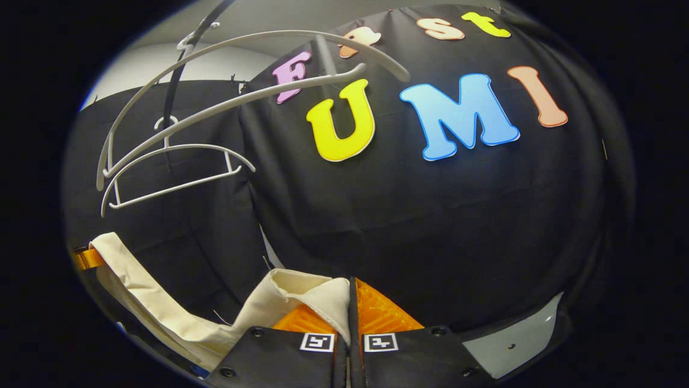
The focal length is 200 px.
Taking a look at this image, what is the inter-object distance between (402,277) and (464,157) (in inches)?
23.40

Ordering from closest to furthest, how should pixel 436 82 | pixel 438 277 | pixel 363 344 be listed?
1. pixel 363 344
2. pixel 436 82
3. pixel 438 277

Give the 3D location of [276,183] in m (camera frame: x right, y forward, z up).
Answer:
(-0.341, 0.923, 0.061)

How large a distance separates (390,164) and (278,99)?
2.331 feet

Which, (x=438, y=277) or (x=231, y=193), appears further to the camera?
(x=231, y=193)

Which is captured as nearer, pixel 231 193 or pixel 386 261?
pixel 386 261

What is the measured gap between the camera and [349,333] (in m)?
0.071

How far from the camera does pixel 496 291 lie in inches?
21.78

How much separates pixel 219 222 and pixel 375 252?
0.880 meters

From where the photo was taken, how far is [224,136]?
0.977m

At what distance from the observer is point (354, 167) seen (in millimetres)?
730

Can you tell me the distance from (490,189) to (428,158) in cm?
25.9

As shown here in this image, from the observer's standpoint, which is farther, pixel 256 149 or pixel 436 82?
pixel 256 149

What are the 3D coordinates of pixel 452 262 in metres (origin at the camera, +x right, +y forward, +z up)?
(0.424, 0.625, -0.305)

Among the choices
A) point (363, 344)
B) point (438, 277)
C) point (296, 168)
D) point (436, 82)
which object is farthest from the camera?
point (296, 168)

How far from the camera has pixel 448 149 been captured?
560 millimetres

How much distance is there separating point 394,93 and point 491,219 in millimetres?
629

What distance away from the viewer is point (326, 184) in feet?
2.613

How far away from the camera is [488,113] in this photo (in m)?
0.463

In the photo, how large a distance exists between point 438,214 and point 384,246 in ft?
0.849

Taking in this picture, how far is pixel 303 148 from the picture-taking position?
82.2 centimetres

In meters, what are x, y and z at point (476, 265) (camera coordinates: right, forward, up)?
(0.521, 0.583, -0.317)

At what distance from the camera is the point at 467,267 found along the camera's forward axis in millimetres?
600
